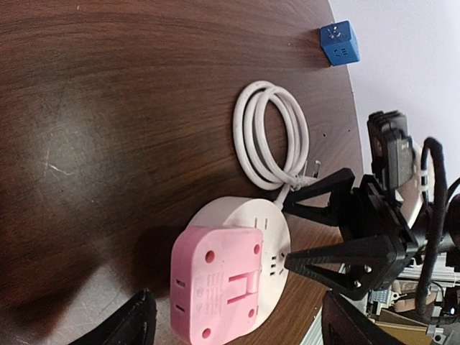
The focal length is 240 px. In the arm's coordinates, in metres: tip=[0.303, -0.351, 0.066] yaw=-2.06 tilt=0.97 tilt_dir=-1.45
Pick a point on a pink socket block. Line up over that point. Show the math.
Pink socket block: pixel (216, 266)
Going straight down, the gripper lands at: (210, 294)
Gap right in the image ≈ 0.004 m
Gap up in the image ≈ 0.014 m
Image right, in the arm's axes = (cos(yaw), sin(yaw)) = (cos(-2.06), sin(-2.06)) = (-0.470, -0.883)
Image up, in the arm's axes = (-sin(yaw), cos(yaw)) = (0.883, -0.470)
Move = gap right × image right + gap up × image up = 0.004 × (-0.470, -0.883) + 0.014 × (0.883, -0.470) = (0.010, -0.010) m
Target = tip + move = (0.303, -0.351) + (0.010, -0.010) = (0.313, -0.361) m
Distance to move = √(0.010² + (-0.010)²) = 0.014 m
Lined up to begin with (within 0.02 m)? 0.014 < 0.02, so yes
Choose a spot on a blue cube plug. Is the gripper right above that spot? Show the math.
Blue cube plug: pixel (339, 43)
Going straight down, the gripper lands at: (210, 294)
Gap right in the image ≈ 0.293 m
Gap up in the image ≈ 0.308 m
Image right, in the arm's axes = (cos(yaw), sin(yaw)) = (cos(-2.06), sin(-2.06)) = (-0.470, -0.883)
Image up, in the arm's axes = (-sin(yaw), cos(yaw)) = (0.883, -0.470)
Move = gap right × image right + gap up × image up = 0.293 × (-0.470, -0.883) + 0.308 × (0.883, -0.470) = (0.134, -0.403) m
Target = tip + move = (0.303, -0.351) + (0.134, -0.403) = (0.437, -0.754) m
Distance to move = √(0.134² + (-0.403)²) = 0.425 m
Lined up (within 0.02 m)? 0.425 ≥ 0.02, so no
